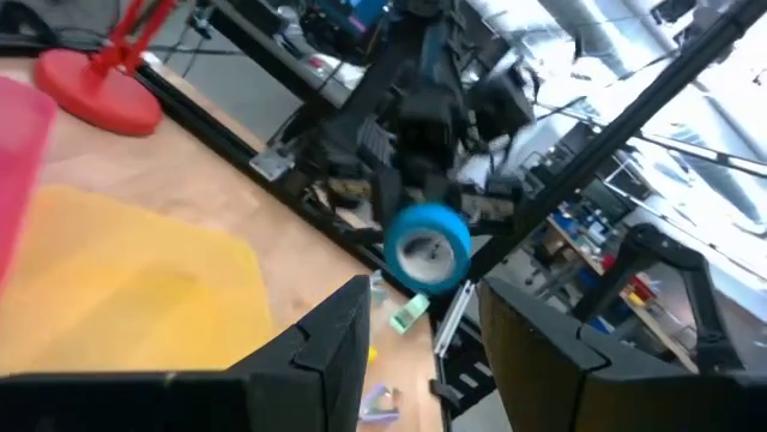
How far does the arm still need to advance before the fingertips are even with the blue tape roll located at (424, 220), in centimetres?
16.2 centimetres.
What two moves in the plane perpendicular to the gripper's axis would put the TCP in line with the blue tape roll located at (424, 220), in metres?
Right by 0.016 metres / down by 0.039 metres.
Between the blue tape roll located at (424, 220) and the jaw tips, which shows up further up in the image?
The blue tape roll located at (424, 220).
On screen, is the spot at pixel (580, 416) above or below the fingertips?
Below.
